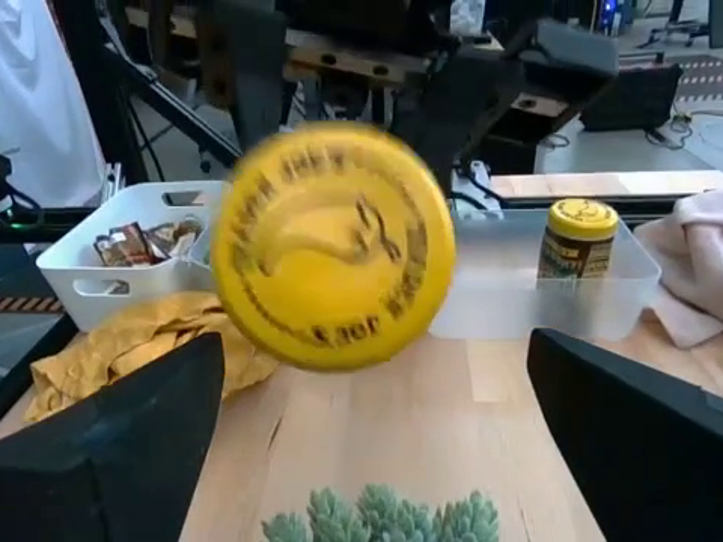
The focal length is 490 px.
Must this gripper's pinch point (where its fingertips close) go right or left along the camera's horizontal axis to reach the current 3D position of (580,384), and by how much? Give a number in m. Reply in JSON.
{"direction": "right", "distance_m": 0.036}

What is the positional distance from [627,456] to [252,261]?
0.231ft

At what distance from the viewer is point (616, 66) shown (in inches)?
6.87

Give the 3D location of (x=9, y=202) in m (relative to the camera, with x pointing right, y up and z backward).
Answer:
(-0.496, 0.097, -0.655)

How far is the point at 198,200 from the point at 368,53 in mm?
476

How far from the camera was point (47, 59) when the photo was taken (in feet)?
9.02

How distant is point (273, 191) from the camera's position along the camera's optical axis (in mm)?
91

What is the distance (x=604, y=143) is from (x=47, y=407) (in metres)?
3.52

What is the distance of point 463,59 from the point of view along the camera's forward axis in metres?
0.16

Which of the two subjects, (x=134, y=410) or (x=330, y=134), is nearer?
(x=134, y=410)

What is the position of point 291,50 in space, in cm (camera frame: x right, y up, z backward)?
(-2.5, 7.9, -17.5)

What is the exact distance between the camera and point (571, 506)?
11.89 inches

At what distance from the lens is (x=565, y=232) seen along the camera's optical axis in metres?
0.39

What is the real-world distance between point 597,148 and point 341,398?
3.31 meters

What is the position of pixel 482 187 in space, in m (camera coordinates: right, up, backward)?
(0.139, 0.097, -0.580)

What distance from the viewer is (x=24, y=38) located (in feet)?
8.52

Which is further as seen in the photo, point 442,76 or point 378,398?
point 378,398

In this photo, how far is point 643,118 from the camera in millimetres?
3366

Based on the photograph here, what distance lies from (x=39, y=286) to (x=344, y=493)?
7.899 feet

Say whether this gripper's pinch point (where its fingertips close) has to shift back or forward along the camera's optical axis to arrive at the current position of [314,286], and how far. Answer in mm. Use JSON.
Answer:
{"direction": "back", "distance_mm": 19}

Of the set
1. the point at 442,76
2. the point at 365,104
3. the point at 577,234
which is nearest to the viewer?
the point at 442,76

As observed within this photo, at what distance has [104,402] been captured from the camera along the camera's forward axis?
0.07 m

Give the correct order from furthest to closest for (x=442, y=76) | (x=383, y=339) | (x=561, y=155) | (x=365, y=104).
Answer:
(x=561, y=155)
(x=365, y=104)
(x=442, y=76)
(x=383, y=339)

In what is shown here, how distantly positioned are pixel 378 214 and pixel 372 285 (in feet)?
0.04

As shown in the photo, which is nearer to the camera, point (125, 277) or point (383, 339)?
point (383, 339)

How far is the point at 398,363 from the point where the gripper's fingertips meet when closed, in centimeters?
31.0

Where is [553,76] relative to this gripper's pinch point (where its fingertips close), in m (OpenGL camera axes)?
(0.066, 0.089, -0.072)
